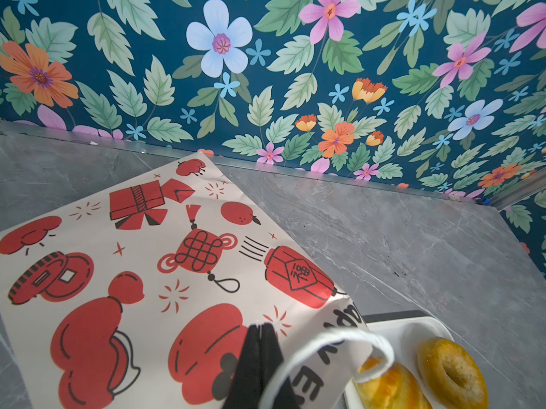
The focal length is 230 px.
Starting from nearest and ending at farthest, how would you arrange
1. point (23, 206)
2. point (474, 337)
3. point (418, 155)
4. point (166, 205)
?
point (166, 205) < point (23, 206) < point (474, 337) < point (418, 155)

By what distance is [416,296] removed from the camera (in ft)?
1.379

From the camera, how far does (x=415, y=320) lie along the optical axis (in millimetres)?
383

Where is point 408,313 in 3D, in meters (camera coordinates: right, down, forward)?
(0.229, 0.173, 0.396)

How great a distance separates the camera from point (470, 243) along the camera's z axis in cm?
55.6

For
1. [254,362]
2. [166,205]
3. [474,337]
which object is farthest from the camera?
[474,337]

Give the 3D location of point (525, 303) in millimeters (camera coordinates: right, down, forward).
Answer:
(535, 197, 506)

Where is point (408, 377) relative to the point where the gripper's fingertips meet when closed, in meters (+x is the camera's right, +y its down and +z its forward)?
(0.175, 0.152, 0.197)

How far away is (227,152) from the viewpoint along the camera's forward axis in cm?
46.4

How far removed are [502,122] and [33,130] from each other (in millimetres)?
877

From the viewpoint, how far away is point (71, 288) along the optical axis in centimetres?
13.9

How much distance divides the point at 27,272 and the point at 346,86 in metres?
0.441

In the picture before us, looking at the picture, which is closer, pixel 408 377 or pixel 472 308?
pixel 408 377

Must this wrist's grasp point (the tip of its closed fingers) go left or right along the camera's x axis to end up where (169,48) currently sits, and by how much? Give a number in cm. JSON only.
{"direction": "left", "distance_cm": 14.0}

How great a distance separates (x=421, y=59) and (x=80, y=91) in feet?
1.750

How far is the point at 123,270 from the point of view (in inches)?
6.01

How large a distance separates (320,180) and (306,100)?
0.163m

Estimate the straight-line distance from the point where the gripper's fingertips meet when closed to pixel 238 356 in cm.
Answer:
2.6

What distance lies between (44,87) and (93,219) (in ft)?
0.984

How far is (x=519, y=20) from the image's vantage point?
13.58 inches

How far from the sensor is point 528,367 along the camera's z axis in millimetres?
420

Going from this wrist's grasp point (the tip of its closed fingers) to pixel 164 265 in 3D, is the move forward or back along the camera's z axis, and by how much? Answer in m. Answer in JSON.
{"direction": "forward", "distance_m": 0.064}

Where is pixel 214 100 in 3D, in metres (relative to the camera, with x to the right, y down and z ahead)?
(-0.099, -0.163, 0.378)

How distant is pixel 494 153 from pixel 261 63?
1.923 ft

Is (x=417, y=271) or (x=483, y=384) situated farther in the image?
(x=417, y=271)

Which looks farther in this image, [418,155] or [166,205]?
[418,155]

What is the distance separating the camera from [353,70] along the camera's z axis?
37.1 cm
